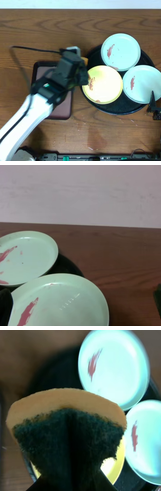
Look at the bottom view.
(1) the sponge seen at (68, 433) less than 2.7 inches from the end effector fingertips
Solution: yes
